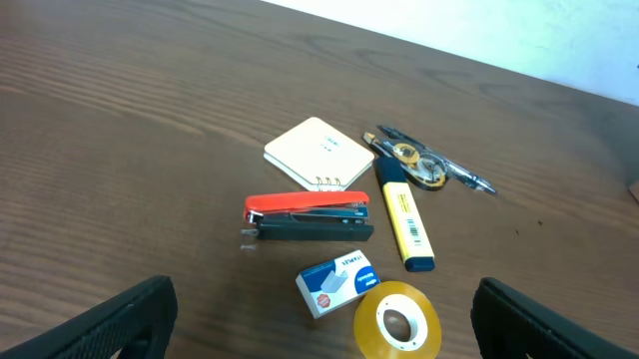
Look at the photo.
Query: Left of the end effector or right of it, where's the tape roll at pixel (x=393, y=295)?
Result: Right
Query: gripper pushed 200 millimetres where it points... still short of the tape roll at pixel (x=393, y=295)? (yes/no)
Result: No
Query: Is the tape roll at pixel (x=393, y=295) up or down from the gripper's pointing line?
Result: Down
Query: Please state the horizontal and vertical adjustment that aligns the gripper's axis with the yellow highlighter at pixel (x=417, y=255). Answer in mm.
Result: 75 millimetres to the right / 92 millimetres down
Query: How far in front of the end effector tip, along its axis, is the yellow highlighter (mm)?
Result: 130 millimetres
